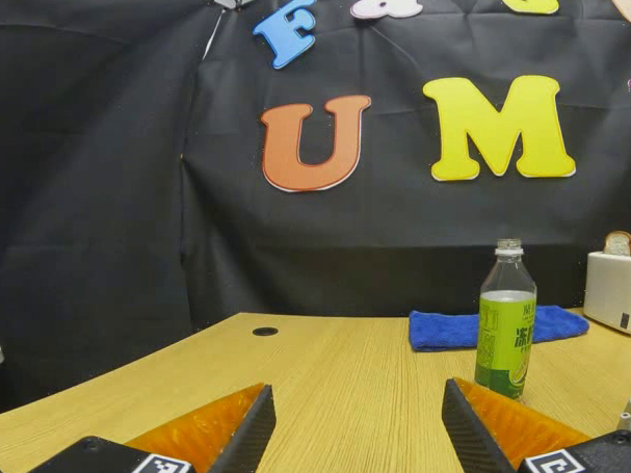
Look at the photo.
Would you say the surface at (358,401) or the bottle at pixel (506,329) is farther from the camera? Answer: the surface at (358,401)
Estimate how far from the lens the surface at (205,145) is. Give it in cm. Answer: 88.1 centimetres
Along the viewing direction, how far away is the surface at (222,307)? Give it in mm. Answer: 840 millimetres
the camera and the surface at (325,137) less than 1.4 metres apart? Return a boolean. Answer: true
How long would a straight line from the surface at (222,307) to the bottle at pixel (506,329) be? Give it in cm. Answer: 72.6 centimetres
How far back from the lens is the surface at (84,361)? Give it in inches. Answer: 23.7 inches
